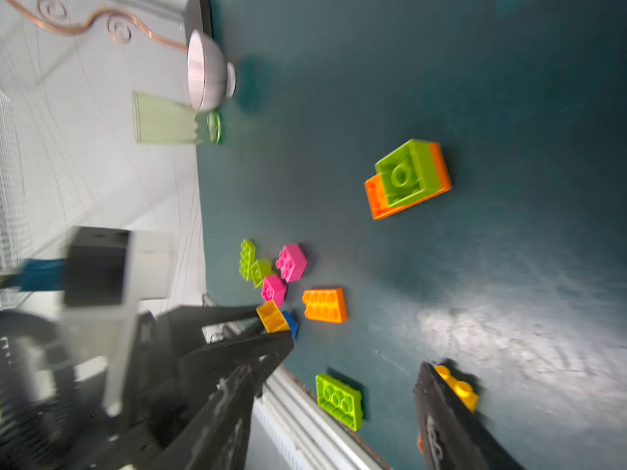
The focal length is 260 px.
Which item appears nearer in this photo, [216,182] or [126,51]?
[216,182]

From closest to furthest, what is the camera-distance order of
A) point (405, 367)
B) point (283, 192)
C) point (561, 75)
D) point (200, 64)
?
point (561, 75), point (405, 367), point (283, 192), point (200, 64)

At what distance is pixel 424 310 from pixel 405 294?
2.0cm

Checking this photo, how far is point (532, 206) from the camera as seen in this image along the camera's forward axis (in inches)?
5.50

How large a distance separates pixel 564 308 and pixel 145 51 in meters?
0.905

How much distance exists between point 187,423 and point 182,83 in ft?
2.603

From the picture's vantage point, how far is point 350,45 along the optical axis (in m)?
0.241

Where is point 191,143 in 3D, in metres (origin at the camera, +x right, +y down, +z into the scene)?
(-0.246, -0.175, 0.551)

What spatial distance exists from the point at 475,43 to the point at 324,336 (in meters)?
0.287

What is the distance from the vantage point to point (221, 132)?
0.559 meters

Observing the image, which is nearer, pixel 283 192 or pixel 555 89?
pixel 555 89

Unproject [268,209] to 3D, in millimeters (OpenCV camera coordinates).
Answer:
(-67, -37, 409)

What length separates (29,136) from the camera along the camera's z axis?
1.941 feet

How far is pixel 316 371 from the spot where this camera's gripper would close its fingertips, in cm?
26.4

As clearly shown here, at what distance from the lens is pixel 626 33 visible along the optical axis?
10.6cm

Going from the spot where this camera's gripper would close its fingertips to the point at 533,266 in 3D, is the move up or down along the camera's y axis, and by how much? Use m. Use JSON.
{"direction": "up", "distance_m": 0.032}

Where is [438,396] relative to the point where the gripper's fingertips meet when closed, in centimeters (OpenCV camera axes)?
(3.2, -0.3, -1.7)

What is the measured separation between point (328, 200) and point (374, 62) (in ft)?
0.416

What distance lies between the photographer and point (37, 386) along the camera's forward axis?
152mm

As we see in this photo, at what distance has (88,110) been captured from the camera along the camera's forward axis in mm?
636

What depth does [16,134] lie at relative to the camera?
581mm

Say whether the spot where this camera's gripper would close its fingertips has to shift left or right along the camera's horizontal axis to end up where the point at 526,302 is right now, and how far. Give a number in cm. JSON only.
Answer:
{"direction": "right", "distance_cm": 11.7}

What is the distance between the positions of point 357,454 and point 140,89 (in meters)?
0.837

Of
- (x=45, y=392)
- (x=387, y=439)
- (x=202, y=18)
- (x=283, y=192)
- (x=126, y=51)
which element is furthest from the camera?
(x=126, y=51)

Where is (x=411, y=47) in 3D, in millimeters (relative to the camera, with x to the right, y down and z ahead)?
(74, -131, 191)

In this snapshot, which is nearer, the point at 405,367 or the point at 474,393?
the point at 474,393

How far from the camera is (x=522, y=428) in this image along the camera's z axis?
15.4 cm
